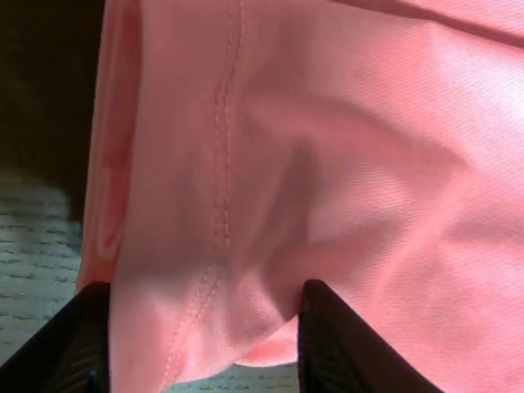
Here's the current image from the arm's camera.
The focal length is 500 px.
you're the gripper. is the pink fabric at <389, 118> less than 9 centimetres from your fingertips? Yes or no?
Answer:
yes
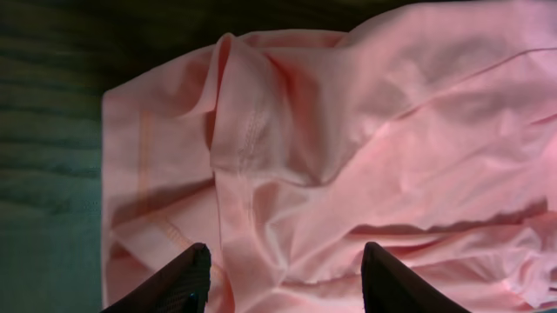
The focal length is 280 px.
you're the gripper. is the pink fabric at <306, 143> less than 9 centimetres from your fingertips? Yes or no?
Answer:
yes
